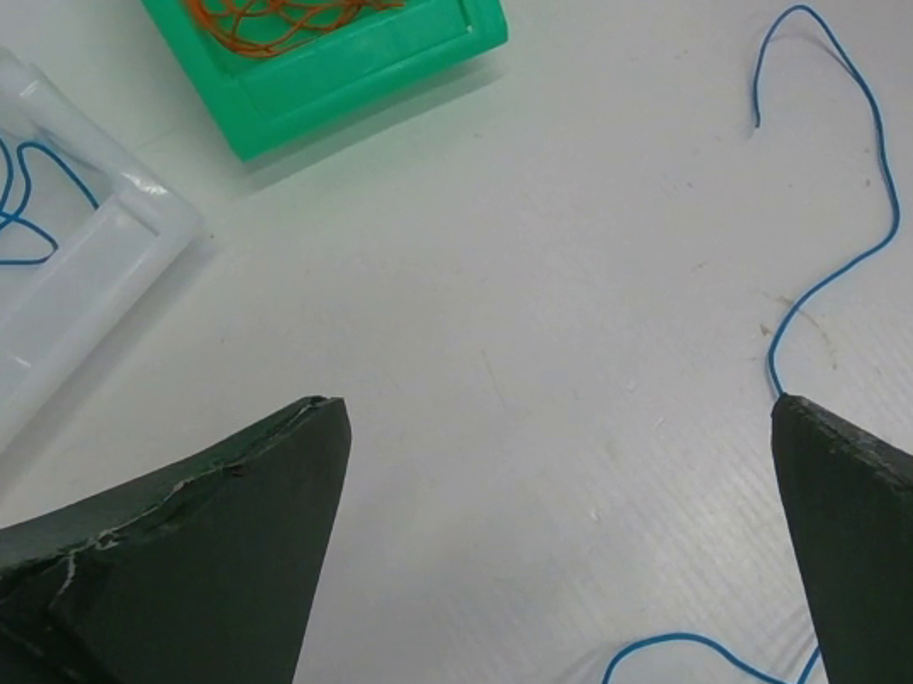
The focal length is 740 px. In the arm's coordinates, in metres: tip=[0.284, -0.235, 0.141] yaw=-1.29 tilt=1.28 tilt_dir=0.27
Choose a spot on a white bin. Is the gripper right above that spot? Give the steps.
White bin: pixel (22, 319)
Spot straight below the gripper: (550, 510)
Error right in the image: about -0.176 m
Error up in the image: about 0.052 m
Image right, in the arm's axes = (cos(yaw), sin(yaw)) = (cos(-1.29), sin(-1.29)) = (0.277, -0.961)
Image up, in the arm's axes = (-sin(yaw), cos(yaw)) = (0.961, 0.277)
Move = error right * image right + error up * image up = -0.176 * (0.277, -0.961) + 0.052 * (0.961, 0.277) = (0.001, 0.184) m
New position = tip + move = (0.284, -0.235) + (0.001, 0.184) = (0.285, -0.051) m
Distance to move = sqrt(0.001^2 + 0.184^2) = 0.184 m
Lined up (within 0.02 m)? 0.184 >= 0.02, so no
